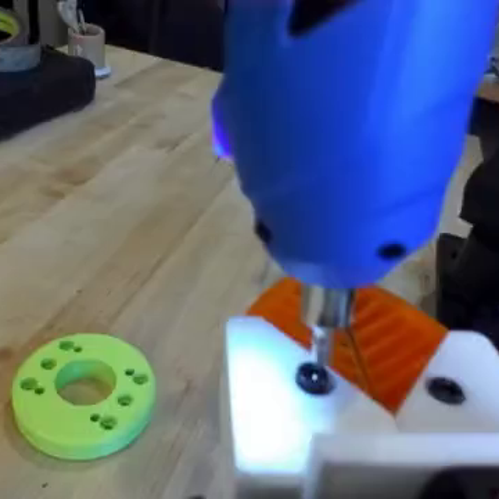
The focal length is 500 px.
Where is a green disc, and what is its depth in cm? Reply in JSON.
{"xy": [78, 431], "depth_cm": 29.3}
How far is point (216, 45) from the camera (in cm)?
175.3
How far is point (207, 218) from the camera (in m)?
0.533
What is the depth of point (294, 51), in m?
0.083
